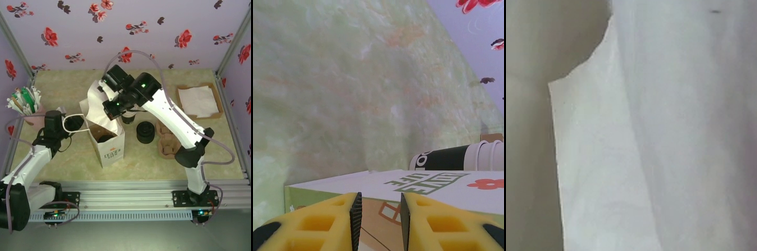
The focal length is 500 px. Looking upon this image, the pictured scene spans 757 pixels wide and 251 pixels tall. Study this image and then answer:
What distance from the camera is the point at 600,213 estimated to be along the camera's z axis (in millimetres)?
136

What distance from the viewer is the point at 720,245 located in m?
0.089

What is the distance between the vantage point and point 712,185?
95 millimetres

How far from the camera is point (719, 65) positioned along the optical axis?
0.352 feet

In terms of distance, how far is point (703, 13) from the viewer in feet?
0.371
